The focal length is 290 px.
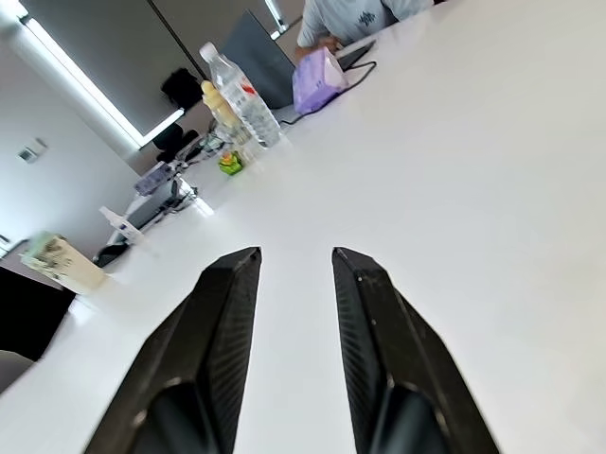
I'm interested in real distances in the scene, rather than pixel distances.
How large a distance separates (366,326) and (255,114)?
64.2 cm

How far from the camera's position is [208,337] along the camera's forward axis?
0.059 m

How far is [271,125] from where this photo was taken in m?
0.638

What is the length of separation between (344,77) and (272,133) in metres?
0.206

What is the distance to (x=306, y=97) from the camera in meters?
0.656

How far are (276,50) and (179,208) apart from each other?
0.476m

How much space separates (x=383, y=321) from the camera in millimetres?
62

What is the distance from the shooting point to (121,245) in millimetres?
758

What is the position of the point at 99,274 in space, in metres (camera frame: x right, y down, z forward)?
(-0.469, 0.071, 0.656)

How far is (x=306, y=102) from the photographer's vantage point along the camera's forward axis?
0.660m

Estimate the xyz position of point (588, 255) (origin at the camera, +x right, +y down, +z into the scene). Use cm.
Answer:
(13.6, 0.6, 13.6)

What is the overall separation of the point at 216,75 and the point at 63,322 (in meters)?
0.619

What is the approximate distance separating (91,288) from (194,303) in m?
0.734

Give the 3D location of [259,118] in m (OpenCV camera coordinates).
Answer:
(-0.099, -0.272, 0.624)

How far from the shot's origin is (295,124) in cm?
69.4

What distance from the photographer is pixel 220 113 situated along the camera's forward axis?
74.8cm

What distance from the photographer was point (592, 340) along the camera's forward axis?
0.376ft
